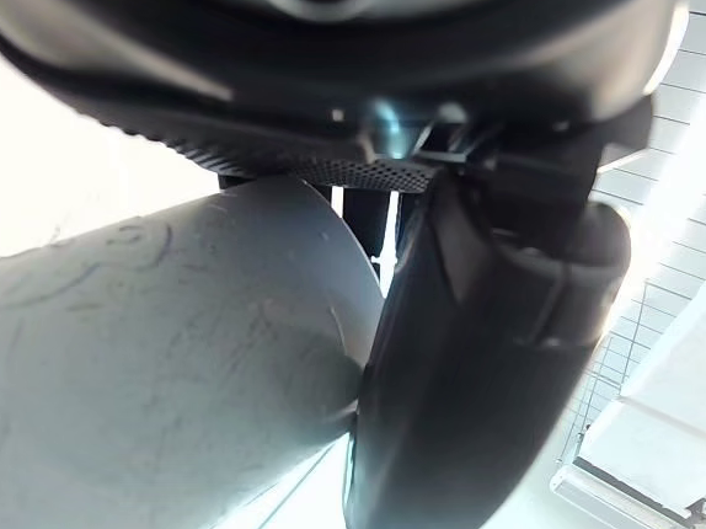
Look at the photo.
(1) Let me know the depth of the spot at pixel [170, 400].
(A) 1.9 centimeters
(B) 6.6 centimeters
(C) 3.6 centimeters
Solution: B
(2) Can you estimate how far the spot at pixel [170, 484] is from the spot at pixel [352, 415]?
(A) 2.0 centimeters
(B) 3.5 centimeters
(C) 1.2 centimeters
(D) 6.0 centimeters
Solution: B
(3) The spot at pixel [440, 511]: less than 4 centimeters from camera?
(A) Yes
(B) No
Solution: B
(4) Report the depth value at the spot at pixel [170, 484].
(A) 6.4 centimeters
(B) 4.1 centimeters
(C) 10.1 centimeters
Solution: A
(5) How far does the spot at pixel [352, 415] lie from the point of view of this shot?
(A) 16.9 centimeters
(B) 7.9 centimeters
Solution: B
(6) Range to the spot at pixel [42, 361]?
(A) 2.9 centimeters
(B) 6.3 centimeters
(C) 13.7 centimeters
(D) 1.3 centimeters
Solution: B
